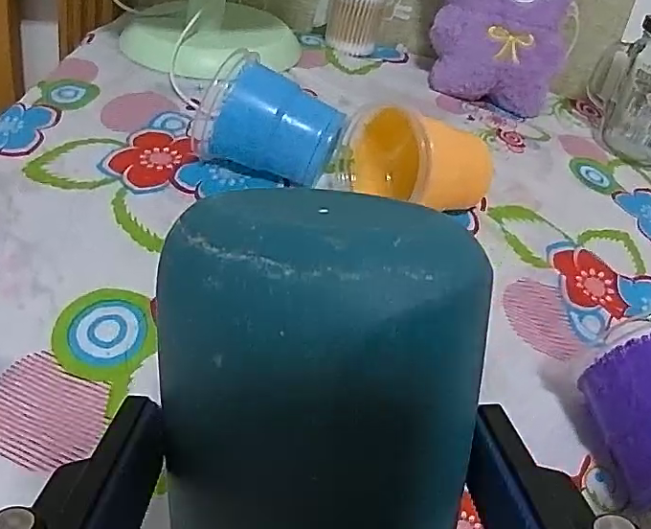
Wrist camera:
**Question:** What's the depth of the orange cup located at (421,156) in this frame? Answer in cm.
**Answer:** 32.0 centimetres, roughly.

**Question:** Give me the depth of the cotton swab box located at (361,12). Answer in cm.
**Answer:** 55.8 centimetres, roughly.

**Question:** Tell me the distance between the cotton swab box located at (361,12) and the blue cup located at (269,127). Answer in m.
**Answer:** Best guess: 0.281 metres.

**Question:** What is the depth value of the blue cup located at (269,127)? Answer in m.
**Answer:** 0.347 metres.

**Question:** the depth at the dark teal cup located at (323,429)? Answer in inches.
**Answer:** 3.5 inches from the camera.

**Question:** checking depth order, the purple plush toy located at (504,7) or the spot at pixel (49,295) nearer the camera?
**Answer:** It looks like the spot at pixel (49,295) is nearer.

